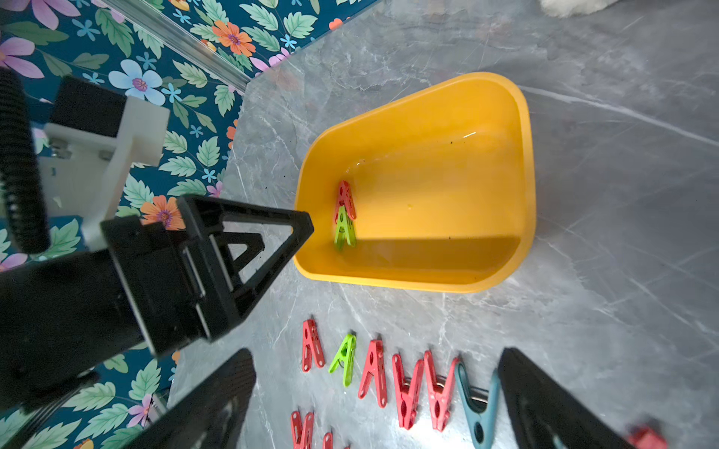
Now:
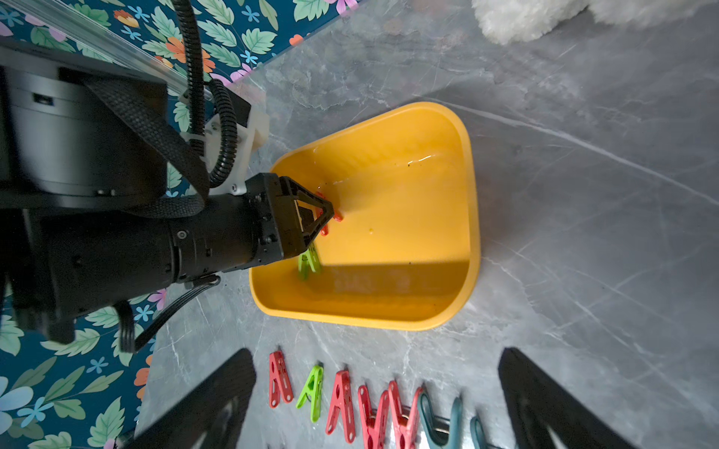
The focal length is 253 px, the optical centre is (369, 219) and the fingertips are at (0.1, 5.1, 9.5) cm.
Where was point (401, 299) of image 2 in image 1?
[439, 271]
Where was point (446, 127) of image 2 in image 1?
[499, 98]
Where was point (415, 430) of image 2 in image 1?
[450, 399]
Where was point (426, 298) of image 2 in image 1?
[466, 272]
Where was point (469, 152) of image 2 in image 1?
[526, 120]
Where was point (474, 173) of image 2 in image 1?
[531, 144]
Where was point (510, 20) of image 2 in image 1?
out of view
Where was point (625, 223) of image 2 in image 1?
[692, 200]
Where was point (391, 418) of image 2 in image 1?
[425, 385]
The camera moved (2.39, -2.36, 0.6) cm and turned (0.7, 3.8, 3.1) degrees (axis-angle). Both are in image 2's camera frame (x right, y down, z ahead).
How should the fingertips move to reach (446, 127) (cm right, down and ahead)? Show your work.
Same point in image 1: (499, 98)
Lens distortion: small, but non-square pixels can throw off triangulation
Depth by eye ≈ 20.9 cm
Right of the camera ≈ 6.3 cm
Down from the camera ≈ -7.1 cm
Offset = (right, down, depth) - fingertips = (6.3, -7.1, 20.9) - (0.1, 5.1, 9.5) = (6.2, -12.2, 11.4) cm
Between the fingers? no
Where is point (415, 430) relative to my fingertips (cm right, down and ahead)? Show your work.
Same point in image 1: (450, 399)
Lens distortion: small
Corrected for the turn = (450, 399) rotated by (-0.7, -3.8, -3.1) degrees = (442, 396)
Shift in y = 396 - 430 = -34 px
Pixels from centre = 396 - 219 = 177 px
Depth = (focal length * move down - pixels from centre * move ahead) / shift = (253 * (-2.36) - 177 * 0.6) / (-34) = (-597.08 - 106.2) / (-34) = -703.28 / (-34) = 20.7 cm
Right of the camera ≈ 3.8 cm
Down from the camera ≈ 16.3 cm
Offset = (right, down, depth) - fingertips = (3.8, 16.3, 20.7) - (0.1, 5.1, 9.5) = (3.7, 11.2, 11.2) cm
Between the fingers? no
